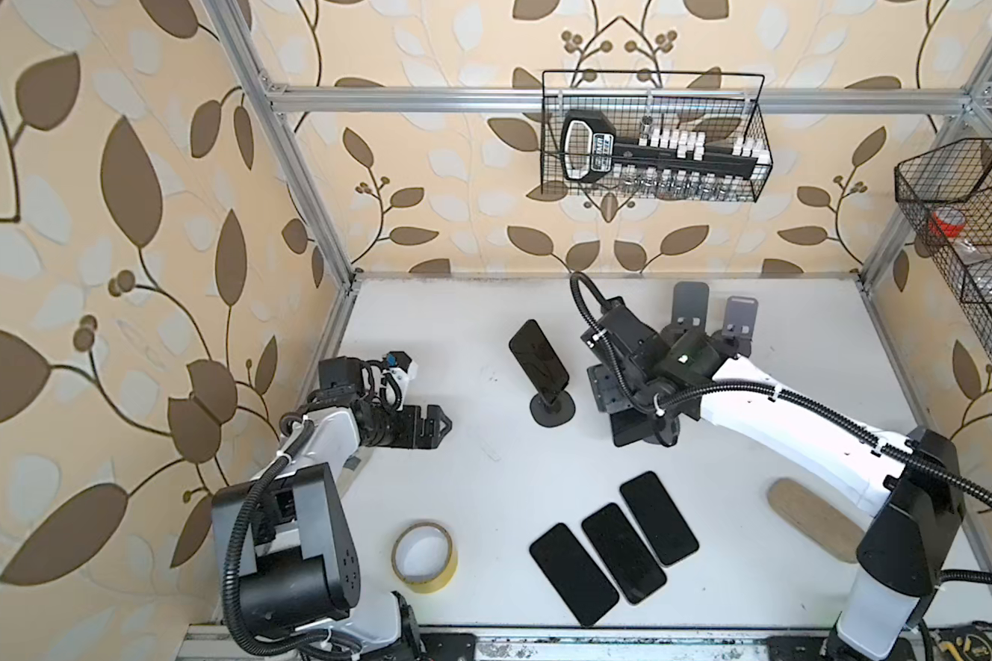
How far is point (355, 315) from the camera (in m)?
1.17
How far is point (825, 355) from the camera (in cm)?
110.1
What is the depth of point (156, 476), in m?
0.72
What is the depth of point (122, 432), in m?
0.68
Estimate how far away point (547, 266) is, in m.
1.24
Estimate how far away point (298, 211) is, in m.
1.09
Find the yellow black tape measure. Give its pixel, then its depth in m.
(977, 655), 0.736 m
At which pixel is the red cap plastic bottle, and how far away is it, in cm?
(947, 222), 89.1 cm
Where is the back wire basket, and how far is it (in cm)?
(696, 136), 82.5 cm
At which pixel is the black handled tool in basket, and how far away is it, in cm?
(591, 149), 85.6 cm
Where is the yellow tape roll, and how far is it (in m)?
(426, 587), 0.830 m
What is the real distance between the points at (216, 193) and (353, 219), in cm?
33.6
